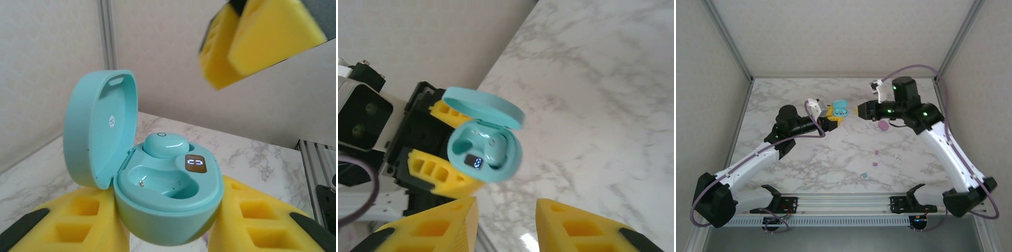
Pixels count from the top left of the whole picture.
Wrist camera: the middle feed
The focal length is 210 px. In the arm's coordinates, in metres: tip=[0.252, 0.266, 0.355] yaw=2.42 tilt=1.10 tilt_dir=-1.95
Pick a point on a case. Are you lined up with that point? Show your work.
Case: pixel (484, 152)
Going straight down, the gripper lands at: (626, 234)
Gap right in the picture ~ -0.030 m
Gap up in the picture ~ 0.039 m
Picture right, in the arm's axes = (cos(yaw), sin(yaw)) = (cos(2.42), sin(2.42)) = (-0.751, 0.661)
Picture up, in the arm's axes = (-sin(yaw), cos(yaw)) = (-0.661, -0.751)
Move = gap right * picture right + gap up * picture up = -0.030 * (-0.751, 0.661) + 0.039 * (-0.661, -0.751) = (-0.003, -0.049) m
Target = tip + move = (0.252, 0.266) + (-0.003, -0.049) = (0.249, 0.217) m
Length of the move = sqrt((-0.003)**2 + (-0.049)**2) = 0.049 m
Lined up (within 0.02 m)? 0.049 >= 0.02, so no
